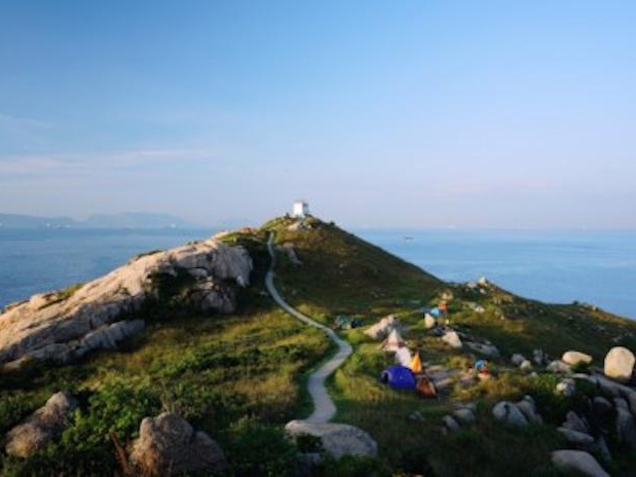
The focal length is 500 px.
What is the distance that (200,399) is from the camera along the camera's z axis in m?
16.8

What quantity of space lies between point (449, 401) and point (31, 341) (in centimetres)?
3079

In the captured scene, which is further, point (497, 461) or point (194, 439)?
point (497, 461)

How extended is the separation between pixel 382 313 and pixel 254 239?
31.5 m

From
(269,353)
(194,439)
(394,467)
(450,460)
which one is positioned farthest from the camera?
(269,353)

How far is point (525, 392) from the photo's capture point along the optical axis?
2526 cm

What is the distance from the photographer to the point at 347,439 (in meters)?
15.8

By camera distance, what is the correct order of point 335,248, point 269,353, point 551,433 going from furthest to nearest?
1. point 335,248
2. point 269,353
3. point 551,433

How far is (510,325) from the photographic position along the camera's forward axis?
4657 cm

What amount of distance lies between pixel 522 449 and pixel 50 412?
1676 centimetres

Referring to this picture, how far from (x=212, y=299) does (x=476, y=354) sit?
24692mm

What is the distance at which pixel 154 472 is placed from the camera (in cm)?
1132

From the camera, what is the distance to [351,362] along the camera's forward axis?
100 feet

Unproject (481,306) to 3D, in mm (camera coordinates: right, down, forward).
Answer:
(16718, 7050, 52100)

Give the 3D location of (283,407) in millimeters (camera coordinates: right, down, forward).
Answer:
(-1447, 6951, 20450)

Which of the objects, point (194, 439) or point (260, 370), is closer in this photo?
point (194, 439)

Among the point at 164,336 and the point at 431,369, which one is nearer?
the point at 431,369

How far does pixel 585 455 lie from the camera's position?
19.7 meters

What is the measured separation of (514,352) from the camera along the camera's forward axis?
40566mm

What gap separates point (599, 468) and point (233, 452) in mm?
14723

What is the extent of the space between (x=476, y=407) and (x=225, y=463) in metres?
14.0

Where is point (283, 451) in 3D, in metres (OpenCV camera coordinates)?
(-0.94, 5.67, 13.23)

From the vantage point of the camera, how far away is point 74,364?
34980mm
